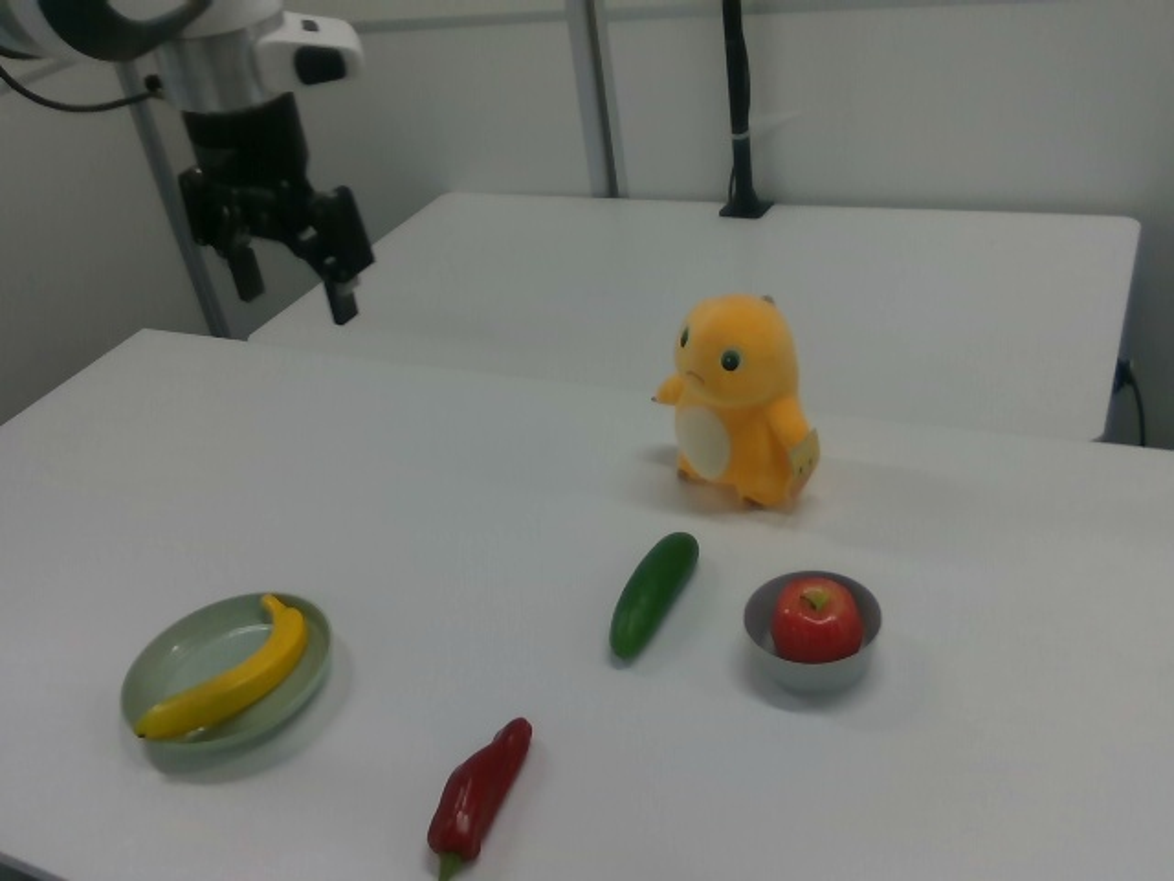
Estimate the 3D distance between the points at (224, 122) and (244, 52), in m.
0.055
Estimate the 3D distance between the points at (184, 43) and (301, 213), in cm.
13.4
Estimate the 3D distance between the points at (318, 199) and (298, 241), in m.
0.037
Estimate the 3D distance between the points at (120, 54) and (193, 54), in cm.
7.1
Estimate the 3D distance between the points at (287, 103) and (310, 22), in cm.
5.5
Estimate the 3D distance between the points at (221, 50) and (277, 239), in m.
0.146
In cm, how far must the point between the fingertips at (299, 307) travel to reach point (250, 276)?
4.8
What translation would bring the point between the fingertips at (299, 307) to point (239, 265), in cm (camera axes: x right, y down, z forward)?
-4.5, -3.1, -0.5
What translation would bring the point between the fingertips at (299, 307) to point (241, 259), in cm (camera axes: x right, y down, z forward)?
-4.3, -3.6, -0.5
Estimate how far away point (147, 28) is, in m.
0.616
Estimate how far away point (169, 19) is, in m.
0.627
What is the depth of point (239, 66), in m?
0.696
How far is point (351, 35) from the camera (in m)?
0.733
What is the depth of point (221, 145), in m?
0.729
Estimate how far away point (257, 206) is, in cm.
78.5
